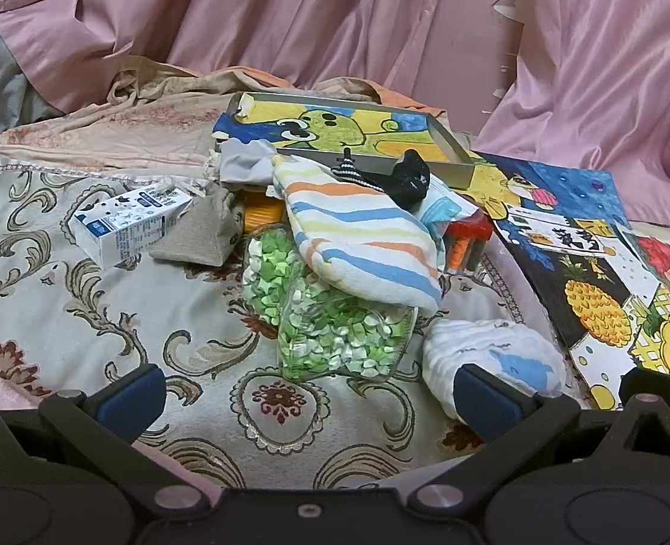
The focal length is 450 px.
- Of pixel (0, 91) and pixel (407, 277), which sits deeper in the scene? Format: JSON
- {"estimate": "pixel (0, 91)"}
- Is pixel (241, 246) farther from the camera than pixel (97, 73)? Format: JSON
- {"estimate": false}
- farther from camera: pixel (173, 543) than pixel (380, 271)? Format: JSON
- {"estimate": false}
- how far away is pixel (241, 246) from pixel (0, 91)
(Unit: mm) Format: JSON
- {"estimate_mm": 479}
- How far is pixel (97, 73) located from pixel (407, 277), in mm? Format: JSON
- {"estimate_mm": 653}
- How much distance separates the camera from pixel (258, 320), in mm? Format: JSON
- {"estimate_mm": 363}
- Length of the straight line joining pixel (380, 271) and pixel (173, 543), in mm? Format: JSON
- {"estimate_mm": 244}
